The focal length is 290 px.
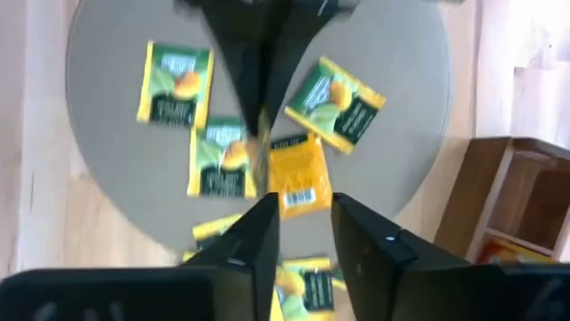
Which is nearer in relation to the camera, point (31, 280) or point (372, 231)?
point (31, 280)

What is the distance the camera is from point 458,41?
0.290 metres

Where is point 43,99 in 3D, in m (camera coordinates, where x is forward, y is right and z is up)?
(0.277, -0.232, 0.059)

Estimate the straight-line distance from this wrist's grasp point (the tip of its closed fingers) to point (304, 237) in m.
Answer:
0.187

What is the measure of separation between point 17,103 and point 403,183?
384mm

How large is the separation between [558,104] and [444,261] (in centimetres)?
35.1

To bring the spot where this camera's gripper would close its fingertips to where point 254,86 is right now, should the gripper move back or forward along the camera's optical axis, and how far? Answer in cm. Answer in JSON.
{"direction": "forward", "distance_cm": 2.7}

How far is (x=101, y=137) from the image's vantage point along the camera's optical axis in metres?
0.279

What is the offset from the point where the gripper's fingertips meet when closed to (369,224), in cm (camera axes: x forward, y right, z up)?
(-3.0, 1.3, 0.1)

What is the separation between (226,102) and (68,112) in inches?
6.05

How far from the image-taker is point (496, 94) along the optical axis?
0.293 m

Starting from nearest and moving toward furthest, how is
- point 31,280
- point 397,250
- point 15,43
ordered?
point 31,280, point 397,250, point 15,43

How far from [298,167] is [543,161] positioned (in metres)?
0.239

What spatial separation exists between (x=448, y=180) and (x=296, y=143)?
160 millimetres

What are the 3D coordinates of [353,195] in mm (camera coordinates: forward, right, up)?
(289, 69, -35)

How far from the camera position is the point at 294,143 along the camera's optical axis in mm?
282

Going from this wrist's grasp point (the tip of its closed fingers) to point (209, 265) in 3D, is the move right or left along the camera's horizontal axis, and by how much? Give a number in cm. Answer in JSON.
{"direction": "left", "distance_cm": 2.5}

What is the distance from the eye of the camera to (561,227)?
25.3cm

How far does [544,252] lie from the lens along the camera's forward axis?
0.247 meters

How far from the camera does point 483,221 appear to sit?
247 millimetres

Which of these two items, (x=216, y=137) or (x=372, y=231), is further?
(x=216, y=137)

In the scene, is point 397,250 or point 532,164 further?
point 532,164

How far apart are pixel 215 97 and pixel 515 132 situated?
305 mm

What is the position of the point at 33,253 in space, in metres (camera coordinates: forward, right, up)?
(0.279, -0.243, -0.090)

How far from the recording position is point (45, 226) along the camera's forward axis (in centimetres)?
27.9

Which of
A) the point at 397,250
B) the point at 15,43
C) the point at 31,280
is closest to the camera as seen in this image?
the point at 31,280

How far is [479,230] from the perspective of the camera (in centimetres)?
24.7
